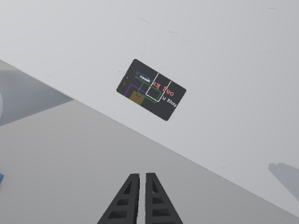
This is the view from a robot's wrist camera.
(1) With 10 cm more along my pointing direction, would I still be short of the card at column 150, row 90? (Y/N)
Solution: Y
